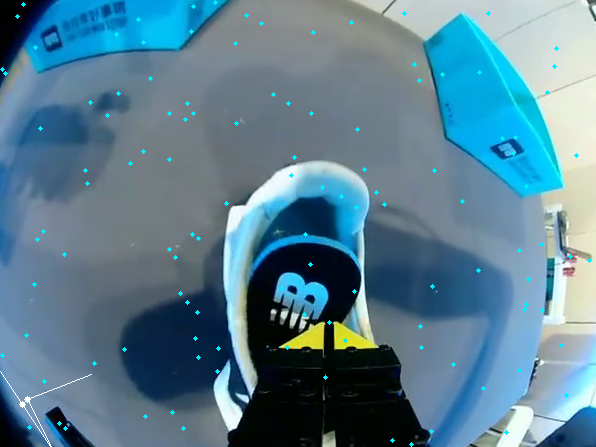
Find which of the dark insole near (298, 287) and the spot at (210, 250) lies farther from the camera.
The spot at (210, 250)

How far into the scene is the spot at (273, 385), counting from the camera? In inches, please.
2.6 in

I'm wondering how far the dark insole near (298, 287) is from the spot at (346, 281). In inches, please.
0.9 in

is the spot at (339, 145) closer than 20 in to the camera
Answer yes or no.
Yes

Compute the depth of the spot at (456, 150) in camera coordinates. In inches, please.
12.1 in

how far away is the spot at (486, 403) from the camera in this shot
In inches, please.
10.2 in

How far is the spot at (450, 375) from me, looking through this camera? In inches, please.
9.3 in

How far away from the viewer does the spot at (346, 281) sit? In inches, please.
4.0 in

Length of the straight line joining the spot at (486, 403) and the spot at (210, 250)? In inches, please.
23.9 in

